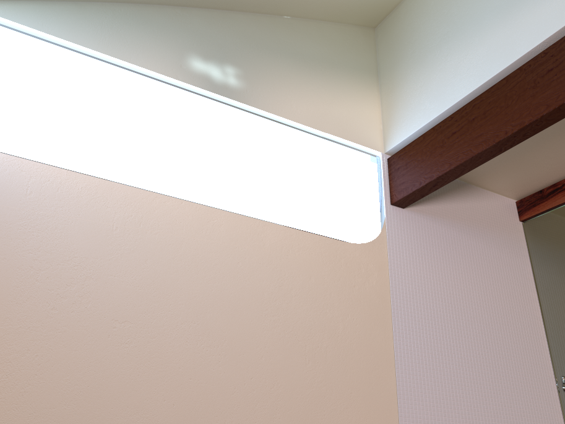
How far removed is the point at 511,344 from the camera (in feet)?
9.17

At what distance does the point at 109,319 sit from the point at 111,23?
1.36 meters

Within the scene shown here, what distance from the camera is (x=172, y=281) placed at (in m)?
2.03

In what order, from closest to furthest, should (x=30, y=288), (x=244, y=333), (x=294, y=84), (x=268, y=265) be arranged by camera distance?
1. (x=30, y=288)
2. (x=244, y=333)
3. (x=268, y=265)
4. (x=294, y=84)

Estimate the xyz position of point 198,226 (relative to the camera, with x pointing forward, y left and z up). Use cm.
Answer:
(220, 33, -6)

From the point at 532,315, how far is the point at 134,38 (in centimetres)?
249

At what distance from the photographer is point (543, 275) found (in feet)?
10.1

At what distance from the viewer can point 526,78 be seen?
225 centimetres

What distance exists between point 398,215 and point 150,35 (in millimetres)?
1478

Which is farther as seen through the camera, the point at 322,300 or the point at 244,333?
the point at 322,300

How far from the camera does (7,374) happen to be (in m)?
1.65

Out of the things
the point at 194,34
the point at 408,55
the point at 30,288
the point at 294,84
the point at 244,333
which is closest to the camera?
the point at 30,288

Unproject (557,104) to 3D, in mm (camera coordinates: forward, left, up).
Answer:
(2065, -1034, 403)

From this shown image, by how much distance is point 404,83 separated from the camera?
302 cm

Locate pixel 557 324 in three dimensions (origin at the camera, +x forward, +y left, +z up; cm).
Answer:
(292, -148, -61)

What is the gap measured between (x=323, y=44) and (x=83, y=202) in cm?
178

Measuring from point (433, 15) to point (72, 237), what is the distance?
2.20 meters

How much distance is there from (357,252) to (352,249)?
0.03 meters

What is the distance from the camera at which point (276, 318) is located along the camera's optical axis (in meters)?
2.18

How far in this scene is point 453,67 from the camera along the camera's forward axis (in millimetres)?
2678

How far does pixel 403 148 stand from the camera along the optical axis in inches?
112

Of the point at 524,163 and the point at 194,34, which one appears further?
the point at 524,163

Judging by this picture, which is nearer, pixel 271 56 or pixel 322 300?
pixel 322 300
